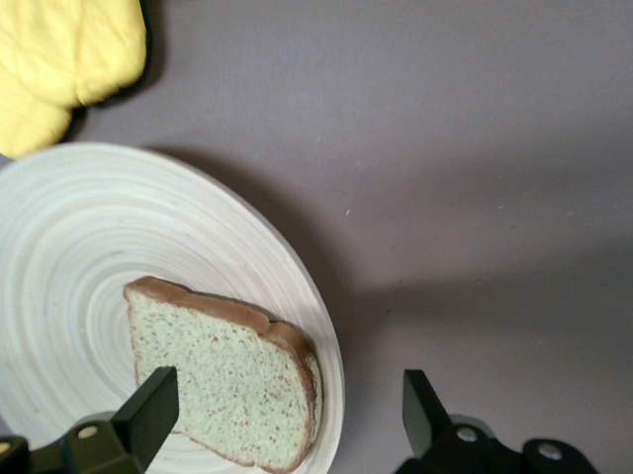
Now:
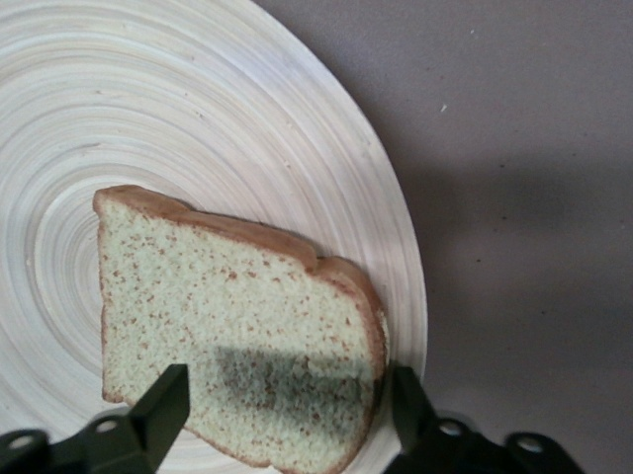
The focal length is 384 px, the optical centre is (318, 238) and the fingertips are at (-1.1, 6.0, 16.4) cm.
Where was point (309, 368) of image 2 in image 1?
[268, 397]
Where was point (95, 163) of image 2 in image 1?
[122, 263]
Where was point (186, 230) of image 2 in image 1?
[184, 310]
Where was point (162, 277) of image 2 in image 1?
[172, 340]
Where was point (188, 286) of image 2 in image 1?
[189, 346]
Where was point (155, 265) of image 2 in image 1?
[166, 332]
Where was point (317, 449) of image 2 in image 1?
[282, 451]
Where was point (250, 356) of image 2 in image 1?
[232, 391]
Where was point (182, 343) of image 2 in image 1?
[189, 383]
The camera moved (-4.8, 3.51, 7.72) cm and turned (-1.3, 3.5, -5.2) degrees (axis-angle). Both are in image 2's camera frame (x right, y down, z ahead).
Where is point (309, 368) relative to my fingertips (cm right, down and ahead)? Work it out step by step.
Same point in image 1: (268, 397)
Lens distortion: small
Corrected for the turn = (268, 397) rotated by (1.3, -3.5, 5.2) degrees = (231, 382)
Shift in x = 231 − 309 = -78 px
Pixels from centre = 231 − 318 = -87 px
Depth = (focal length × move right − pixels from centre × move ahead) / shift = (384 × (-4.8) − (-87) × 7.72) / (-78) = (-1843.2 − (-671.64)) / (-78) = -1171.56 / (-78) = 15.0 cm
Right of the camera = (x − centre x) × depth / focal length = (309 − 318) × 15.0 / 384 = -0.4 cm
Down from the camera = (y − centre y) × depth / focal length = (368 − 238) × 15.0 / 384 = 5.1 cm
From the fingertips = (right, down, depth) − fingertips = (-0.4, 5.1, 15.0) − (-1.1, 6.0, 16.4) = (0.7, -0.9, -1.4) cm
Would closing now pinch that exact spot? maybe
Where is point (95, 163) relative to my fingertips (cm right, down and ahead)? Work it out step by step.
Same point in image 1: (122, 263)
Lens distortion: small
Corrected for the turn = (122, 263) rotated by (1.3, -3.5, 5.2) degrees = (90, 235)
Shift in y = 235 − 163 = 72 px
Pixels from centre = 235 − 238 = -3 px
Depth = (focal length × move down − pixels from centre × move ahead) / shift = (384 × 3.51 − (-3) × 7.72) / 72 = (1347.84 − (-23.16)) / 72 = 1371 / 72 = 19.0 cm
Right of the camera ≈ -11.2 cm
Down from the camera ≈ -3.8 cm
From the fingertips = (right, down, depth) − fingertips = (-11.2, -3.8, 19.0) − (-1.1, 6.0, 16.4) = (-10.1, -9.8, 2.6) cm
Would closing now pinch that exact spot? no
